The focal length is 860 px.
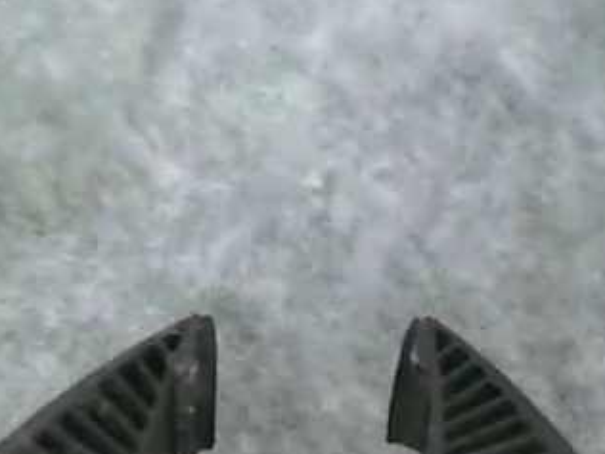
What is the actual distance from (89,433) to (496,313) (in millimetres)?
74

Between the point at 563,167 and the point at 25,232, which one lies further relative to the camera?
the point at 563,167

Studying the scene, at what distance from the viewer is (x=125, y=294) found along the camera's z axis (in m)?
0.132

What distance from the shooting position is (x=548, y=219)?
15.0cm

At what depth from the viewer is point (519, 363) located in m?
0.148

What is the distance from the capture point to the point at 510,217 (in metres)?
0.148

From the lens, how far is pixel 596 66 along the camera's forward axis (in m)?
0.153

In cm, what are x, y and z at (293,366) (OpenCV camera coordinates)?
(-0.1, 2.2, 13.8)

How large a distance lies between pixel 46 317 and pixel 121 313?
0.011m

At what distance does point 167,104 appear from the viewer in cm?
13.4

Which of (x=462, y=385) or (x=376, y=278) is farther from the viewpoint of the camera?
(x=376, y=278)

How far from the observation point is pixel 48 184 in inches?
5.08

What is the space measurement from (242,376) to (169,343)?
2.0 centimetres

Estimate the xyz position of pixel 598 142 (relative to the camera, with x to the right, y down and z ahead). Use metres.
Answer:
(0.052, -0.015, 0.153)

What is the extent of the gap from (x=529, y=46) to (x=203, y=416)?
0.084m

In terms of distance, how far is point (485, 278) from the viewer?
14.7 centimetres

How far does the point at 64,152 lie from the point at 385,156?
5.1 cm

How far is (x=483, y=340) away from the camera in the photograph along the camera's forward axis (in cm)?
14.6

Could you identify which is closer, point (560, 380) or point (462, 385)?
point (462, 385)

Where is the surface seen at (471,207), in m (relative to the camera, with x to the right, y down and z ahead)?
(0.029, -0.003, 0.146)
